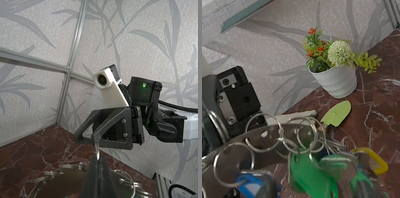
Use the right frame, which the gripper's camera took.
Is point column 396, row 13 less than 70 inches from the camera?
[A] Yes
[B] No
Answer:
A
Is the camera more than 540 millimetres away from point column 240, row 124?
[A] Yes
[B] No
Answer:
B
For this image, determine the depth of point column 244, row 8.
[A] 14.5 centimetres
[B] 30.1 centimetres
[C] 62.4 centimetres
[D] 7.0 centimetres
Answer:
C
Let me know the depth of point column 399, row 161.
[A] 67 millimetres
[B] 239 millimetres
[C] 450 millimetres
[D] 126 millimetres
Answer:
C
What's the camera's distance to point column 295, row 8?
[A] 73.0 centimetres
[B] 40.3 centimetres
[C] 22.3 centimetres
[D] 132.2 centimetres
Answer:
A
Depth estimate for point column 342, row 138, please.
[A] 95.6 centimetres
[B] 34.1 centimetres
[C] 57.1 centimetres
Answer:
C
